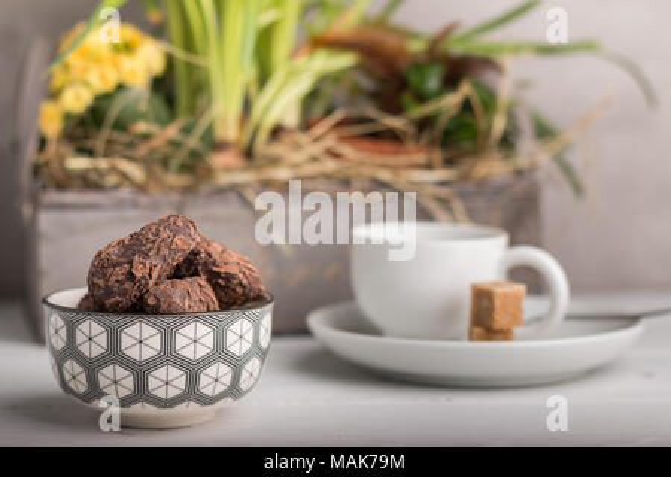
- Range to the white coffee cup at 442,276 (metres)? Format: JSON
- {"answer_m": 0.715}
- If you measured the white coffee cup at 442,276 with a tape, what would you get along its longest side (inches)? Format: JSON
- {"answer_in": 4.0}
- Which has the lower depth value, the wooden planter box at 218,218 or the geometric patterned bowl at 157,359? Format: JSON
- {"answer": "geometric patterned bowl"}
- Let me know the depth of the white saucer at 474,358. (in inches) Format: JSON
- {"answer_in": 26.5}
